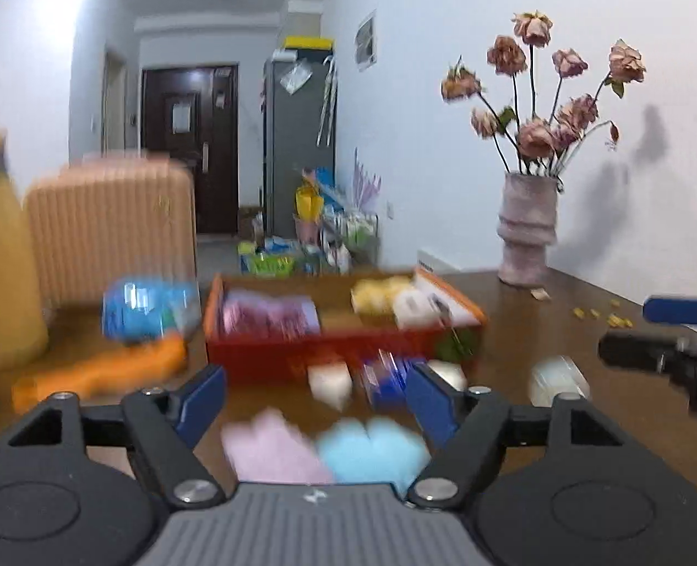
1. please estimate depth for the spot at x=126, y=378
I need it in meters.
About 0.420 meters from the camera.
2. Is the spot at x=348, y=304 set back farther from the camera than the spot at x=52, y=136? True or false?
False
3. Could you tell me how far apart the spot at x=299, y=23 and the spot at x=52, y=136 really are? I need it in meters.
About 2.432 meters apart.
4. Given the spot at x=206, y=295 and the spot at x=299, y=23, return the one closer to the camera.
The spot at x=206, y=295 is closest.
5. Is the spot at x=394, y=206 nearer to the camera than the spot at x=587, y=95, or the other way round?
The spot at x=587, y=95 is in front.
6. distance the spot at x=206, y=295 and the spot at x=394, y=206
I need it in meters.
About 1.530 meters apart.
